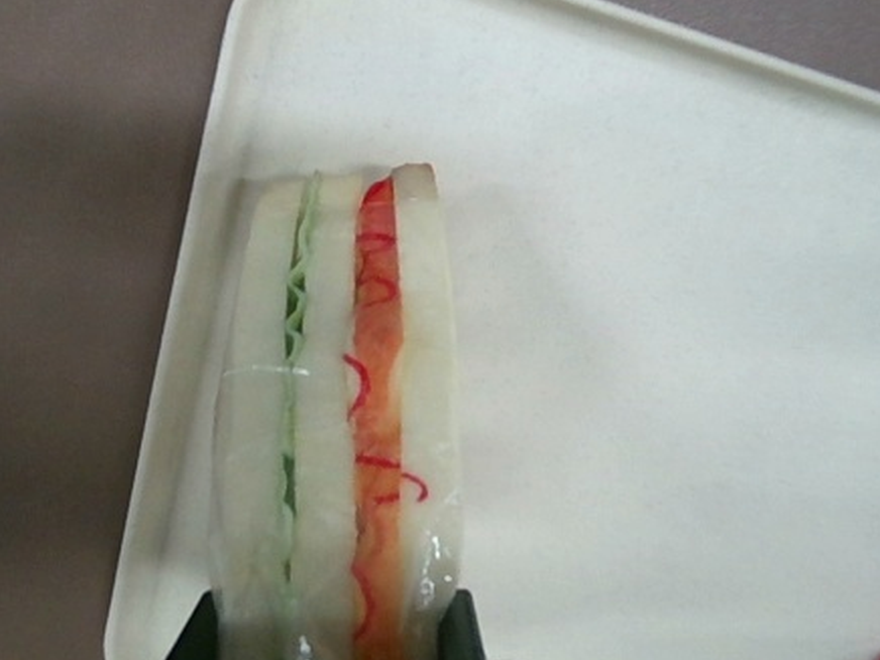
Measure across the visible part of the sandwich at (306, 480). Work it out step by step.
Actual size ≈ 4.7 cm
Edge pixels: (214, 480), (459, 480)
Apparent size = 459 − 214 = 245 px
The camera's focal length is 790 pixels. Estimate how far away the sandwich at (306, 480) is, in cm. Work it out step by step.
Distance = focal length × actual size / apparent size = 790 × 4.7 / 245 = 15.2 cm
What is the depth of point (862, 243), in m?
0.24
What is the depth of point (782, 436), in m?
0.26
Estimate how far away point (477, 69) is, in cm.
22.4
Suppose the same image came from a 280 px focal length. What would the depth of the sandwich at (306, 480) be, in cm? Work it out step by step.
Distance = focal length × actual size / apparent size = 280 × 4.7 / 245 = 5.4 cm
